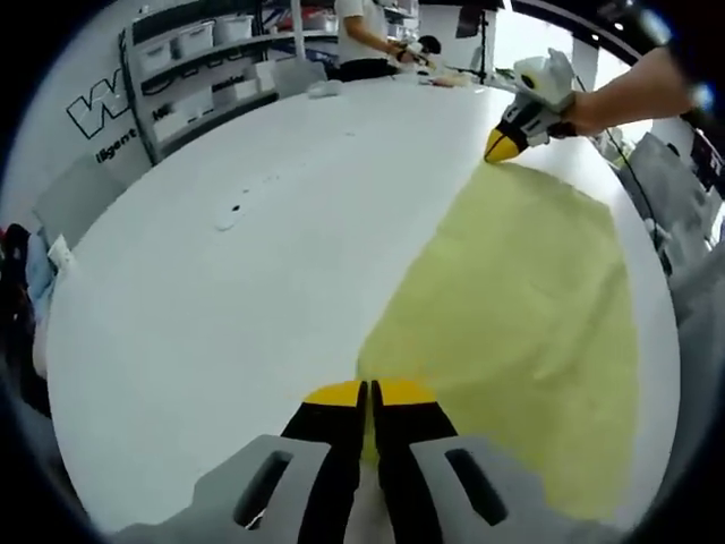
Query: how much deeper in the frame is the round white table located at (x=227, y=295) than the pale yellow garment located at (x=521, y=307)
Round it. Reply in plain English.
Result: Around 0.02 m deeper.
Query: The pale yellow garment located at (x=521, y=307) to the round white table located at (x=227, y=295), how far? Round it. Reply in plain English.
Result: It comes to 0.22 m.
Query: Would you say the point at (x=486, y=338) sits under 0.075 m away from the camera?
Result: Nope
